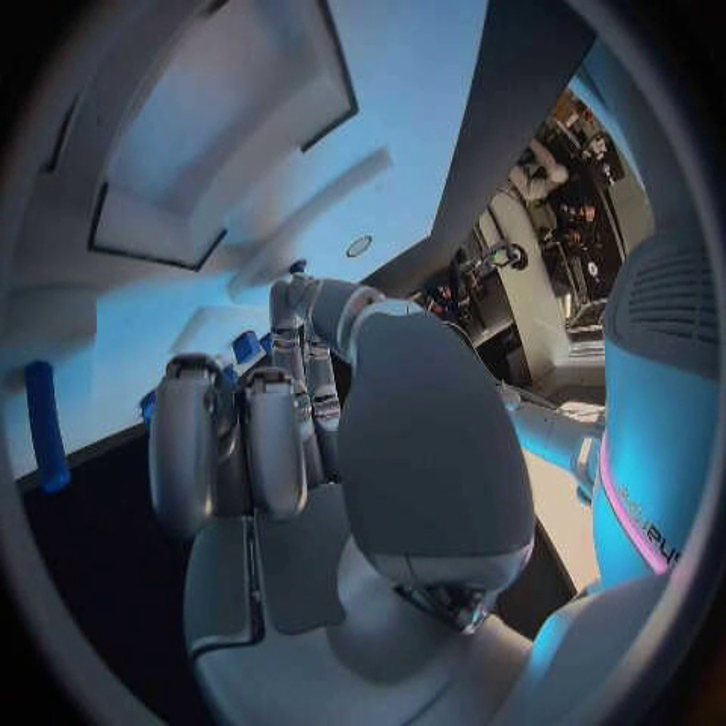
the surface at x=374, y=180 z-depth: 9.1 centimetres
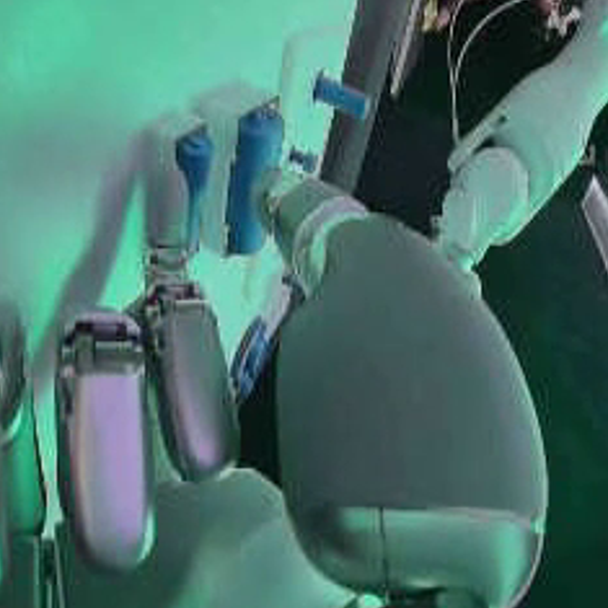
the surface at x=133, y=76 z-depth: 9.6 centimetres
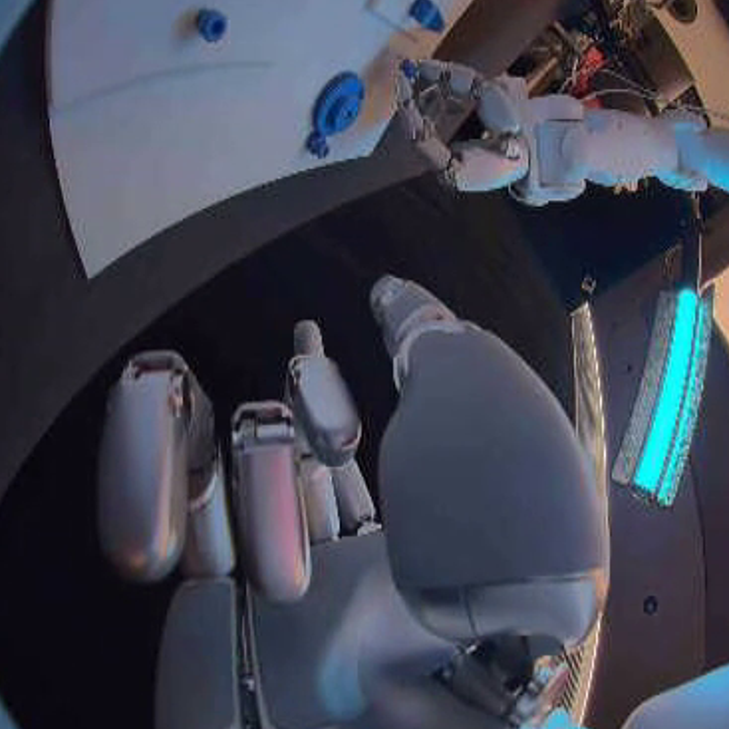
the surface at x=298, y=124 z-depth: 21.5 centimetres
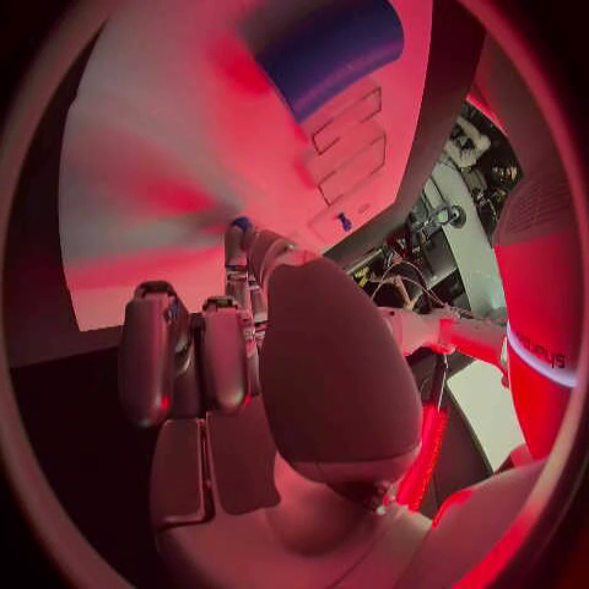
the surface at x=151, y=246 z-depth: 9.6 centimetres
